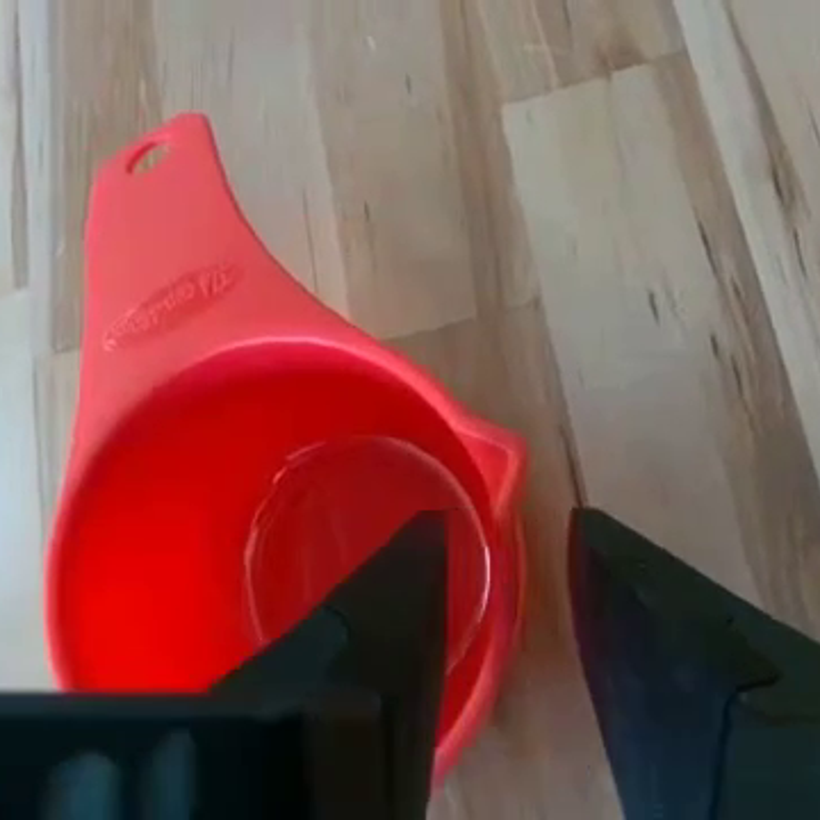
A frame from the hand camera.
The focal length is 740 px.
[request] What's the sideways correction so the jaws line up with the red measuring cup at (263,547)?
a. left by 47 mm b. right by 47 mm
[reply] a
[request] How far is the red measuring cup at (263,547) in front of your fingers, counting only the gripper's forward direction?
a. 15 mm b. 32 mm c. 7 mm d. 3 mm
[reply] b
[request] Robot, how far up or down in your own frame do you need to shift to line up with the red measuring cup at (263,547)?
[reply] down by 19 mm
